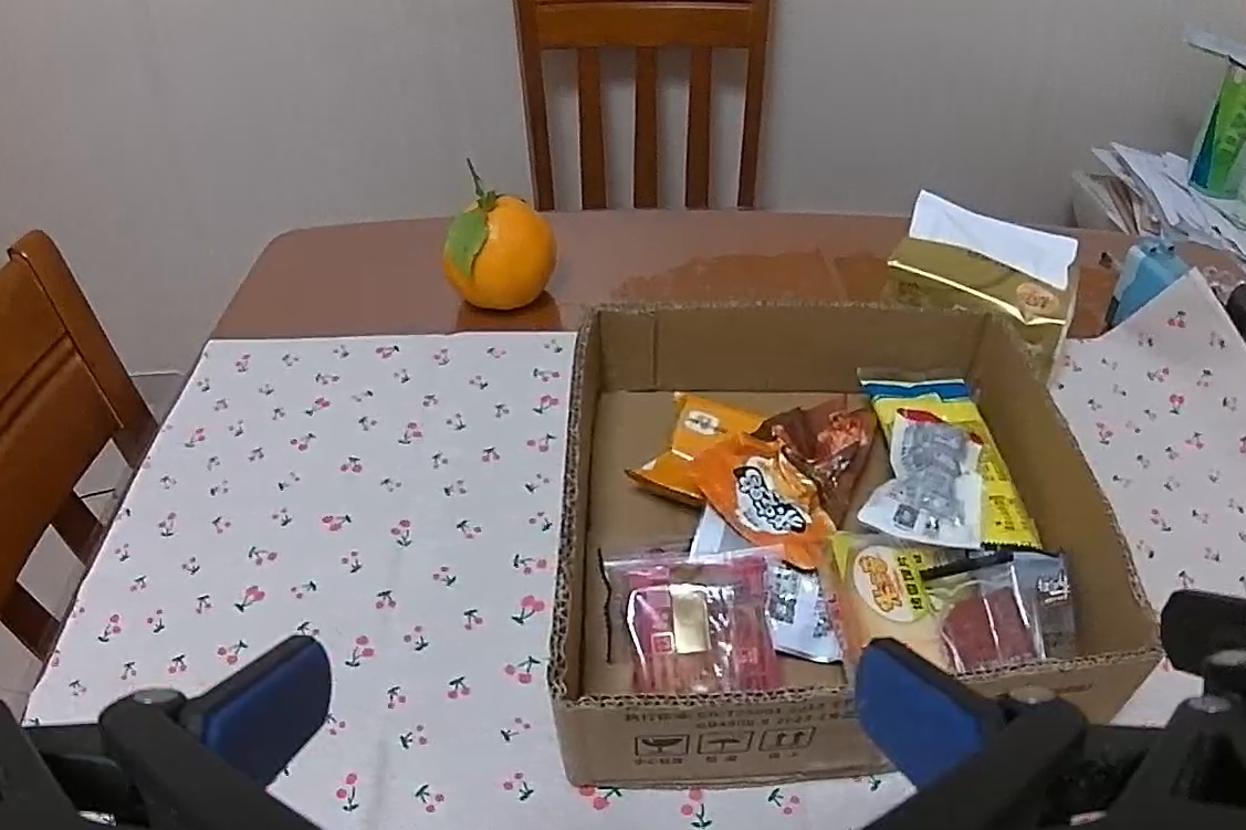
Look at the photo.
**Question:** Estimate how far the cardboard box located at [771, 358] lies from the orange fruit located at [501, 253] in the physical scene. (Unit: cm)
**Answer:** Close to 19.8 cm.

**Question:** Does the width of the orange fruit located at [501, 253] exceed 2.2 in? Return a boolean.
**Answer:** True

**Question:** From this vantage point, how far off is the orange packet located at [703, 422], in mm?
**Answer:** It's roughly 430 mm from the lens.

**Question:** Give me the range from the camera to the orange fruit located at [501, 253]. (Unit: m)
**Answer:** The orange fruit located at [501, 253] sits about 0.548 m away.

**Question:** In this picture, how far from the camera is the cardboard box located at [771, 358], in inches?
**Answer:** The depth is 18.9 in.

